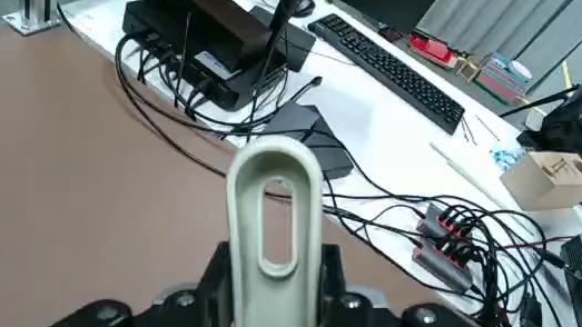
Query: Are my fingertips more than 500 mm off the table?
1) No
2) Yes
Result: 1
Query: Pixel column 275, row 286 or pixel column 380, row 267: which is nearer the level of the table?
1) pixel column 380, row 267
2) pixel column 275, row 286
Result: 1
